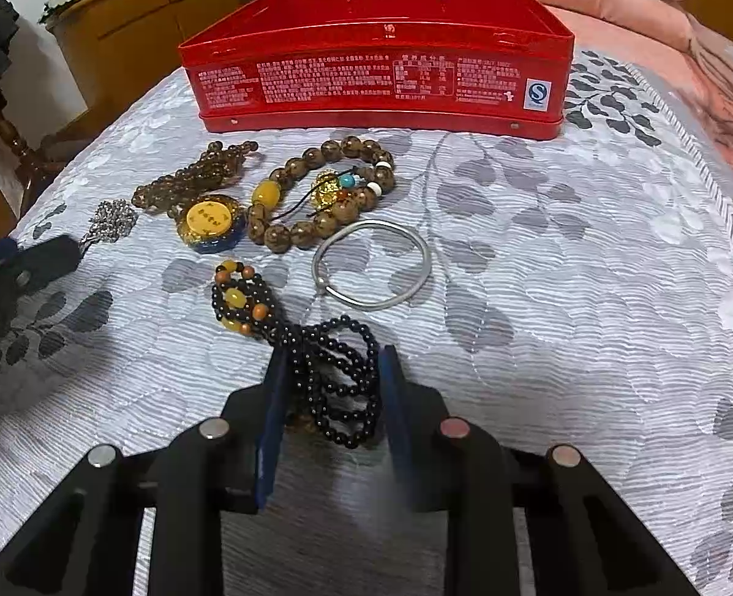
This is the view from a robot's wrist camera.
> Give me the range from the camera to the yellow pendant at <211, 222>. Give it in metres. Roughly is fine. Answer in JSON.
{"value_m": 0.16}
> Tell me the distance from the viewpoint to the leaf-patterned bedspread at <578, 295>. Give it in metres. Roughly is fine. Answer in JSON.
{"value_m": 0.13}
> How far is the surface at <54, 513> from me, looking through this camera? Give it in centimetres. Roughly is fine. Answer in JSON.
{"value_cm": 4}
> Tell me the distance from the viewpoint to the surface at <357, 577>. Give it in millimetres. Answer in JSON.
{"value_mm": 87}
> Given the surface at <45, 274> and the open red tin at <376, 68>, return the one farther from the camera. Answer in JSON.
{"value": "open red tin at <376, 68>"}
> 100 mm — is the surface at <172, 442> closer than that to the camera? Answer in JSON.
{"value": true}
